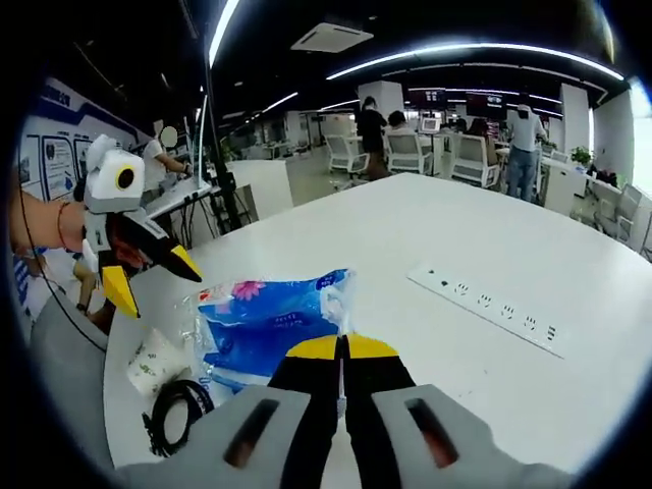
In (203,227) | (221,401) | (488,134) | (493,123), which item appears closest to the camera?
(221,401)

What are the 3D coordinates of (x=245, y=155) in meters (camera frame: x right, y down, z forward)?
(-2.360, -2.092, 4.858)

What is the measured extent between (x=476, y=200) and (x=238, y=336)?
71.8cm

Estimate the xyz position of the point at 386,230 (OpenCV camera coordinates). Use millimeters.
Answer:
(110, -15, 475)

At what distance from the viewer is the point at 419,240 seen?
0.42m

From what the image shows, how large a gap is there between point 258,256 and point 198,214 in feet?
5.05

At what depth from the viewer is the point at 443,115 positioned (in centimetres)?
275.4

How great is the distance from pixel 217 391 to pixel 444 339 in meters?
0.27

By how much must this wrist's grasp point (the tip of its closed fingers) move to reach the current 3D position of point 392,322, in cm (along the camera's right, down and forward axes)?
(6.0, 5.4, 12.7)

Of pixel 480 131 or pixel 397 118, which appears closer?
pixel 480 131

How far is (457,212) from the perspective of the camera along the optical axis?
51.8 centimetres

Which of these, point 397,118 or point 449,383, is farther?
point 397,118

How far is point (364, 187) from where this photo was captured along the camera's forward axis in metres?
0.80

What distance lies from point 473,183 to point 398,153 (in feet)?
3.59

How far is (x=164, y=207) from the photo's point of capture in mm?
407

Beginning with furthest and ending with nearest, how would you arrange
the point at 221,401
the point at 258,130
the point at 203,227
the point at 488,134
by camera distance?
the point at 258,130 > the point at 488,134 > the point at 203,227 > the point at 221,401

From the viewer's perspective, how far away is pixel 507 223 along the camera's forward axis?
432mm

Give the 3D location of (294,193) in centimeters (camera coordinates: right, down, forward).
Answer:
(-71.5, -74.4, 352.4)

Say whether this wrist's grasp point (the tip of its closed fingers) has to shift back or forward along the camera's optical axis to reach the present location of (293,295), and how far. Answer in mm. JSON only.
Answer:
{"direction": "forward", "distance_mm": 26}

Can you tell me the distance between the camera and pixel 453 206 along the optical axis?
55.5cm

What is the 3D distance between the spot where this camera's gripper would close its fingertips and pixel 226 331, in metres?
0.10

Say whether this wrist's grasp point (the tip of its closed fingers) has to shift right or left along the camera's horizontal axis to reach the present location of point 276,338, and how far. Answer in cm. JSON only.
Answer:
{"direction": "left", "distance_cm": 5.4}

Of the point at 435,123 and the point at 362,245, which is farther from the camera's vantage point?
the point at 435,123

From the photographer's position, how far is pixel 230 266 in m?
0.41

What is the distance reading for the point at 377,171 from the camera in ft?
10.41

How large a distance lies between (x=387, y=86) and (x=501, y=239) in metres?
5.95

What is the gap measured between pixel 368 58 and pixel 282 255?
16.257ft
